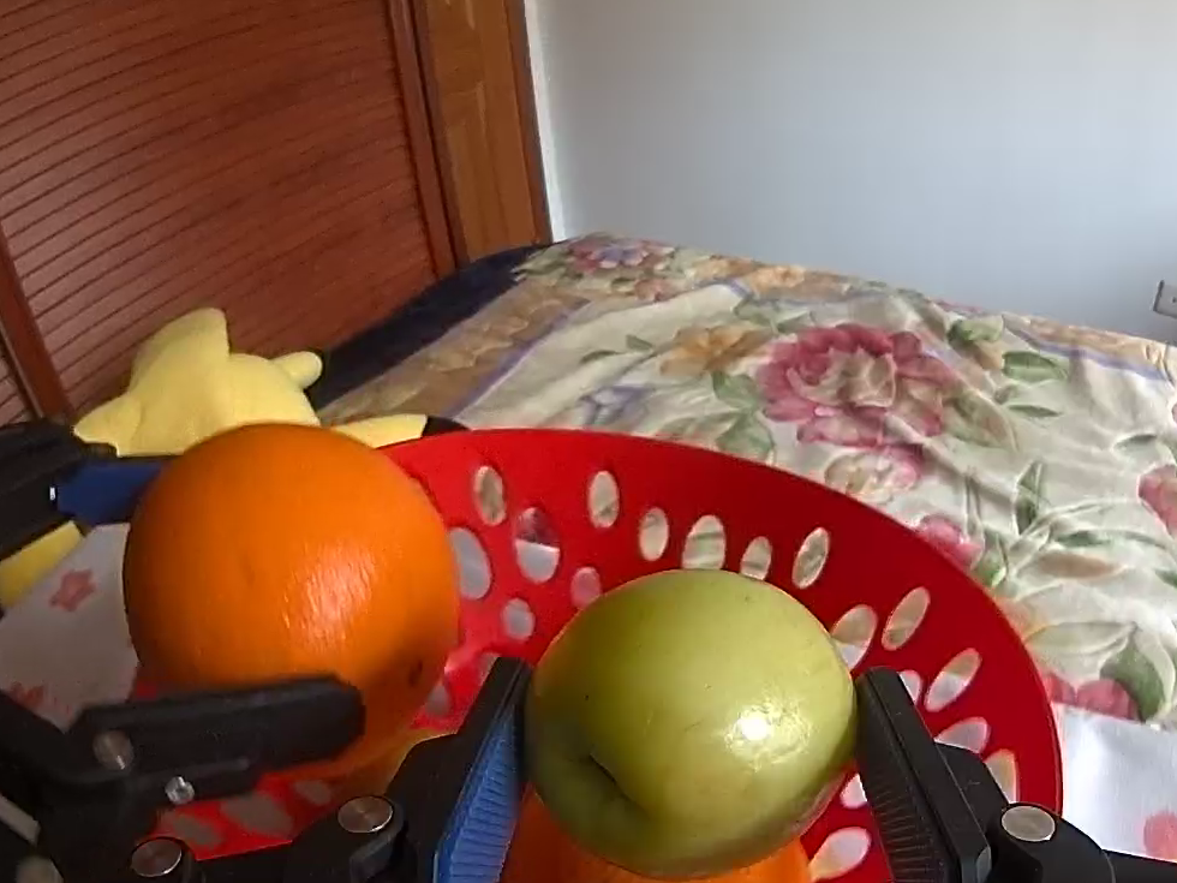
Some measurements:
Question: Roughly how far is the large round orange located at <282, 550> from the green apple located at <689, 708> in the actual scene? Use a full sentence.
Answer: The distance from the large round orange located at <282, 550> to the green apple located at <689, 708> is 83 mm.

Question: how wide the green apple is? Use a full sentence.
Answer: Measured across, the green apple comes to 47 mm.

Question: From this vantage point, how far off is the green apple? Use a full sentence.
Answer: In camera coordinates, the green apple has a depth of 91 mm.

